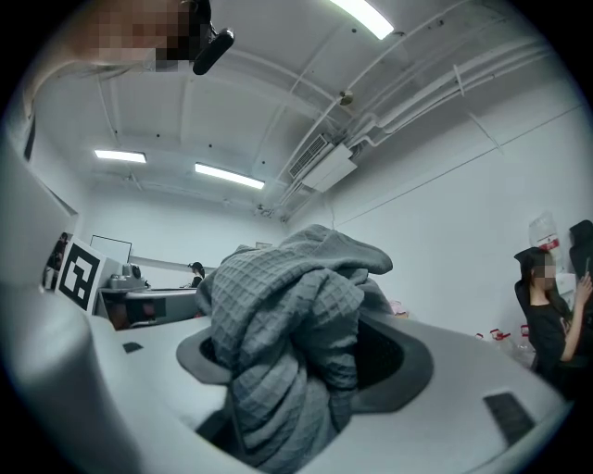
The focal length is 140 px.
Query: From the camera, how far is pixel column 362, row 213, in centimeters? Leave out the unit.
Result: 205.4
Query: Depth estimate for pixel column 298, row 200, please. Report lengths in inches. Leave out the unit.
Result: 137.3
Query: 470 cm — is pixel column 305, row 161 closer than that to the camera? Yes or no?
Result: yes
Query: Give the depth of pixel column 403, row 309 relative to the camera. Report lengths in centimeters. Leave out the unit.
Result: 120.1
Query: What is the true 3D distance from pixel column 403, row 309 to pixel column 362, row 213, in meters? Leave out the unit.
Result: 1.448
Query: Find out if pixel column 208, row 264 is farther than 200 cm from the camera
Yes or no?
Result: yes
